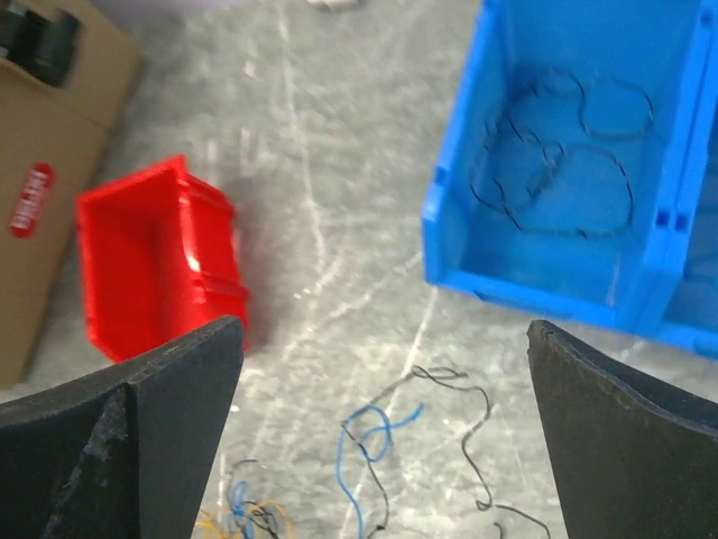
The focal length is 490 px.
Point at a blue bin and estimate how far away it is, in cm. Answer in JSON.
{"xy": [552, 224], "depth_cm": 41.2}
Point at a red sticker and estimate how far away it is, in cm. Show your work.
Position in the image: (27, 212)
Edge pixels: (18, 237), (46, 164)
Apparent span = √((46 - 18)² + (237 - 164)²) = 78 px
Real span ≈ 7.7 cm
Depth = focal length · real span / apparent span = 490 · 7.7 / 78 = 48.4 cm
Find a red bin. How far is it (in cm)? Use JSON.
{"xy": [156, 218], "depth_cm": 51.0}
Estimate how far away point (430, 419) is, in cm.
41.2
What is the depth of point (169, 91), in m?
0.56
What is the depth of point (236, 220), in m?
0.50
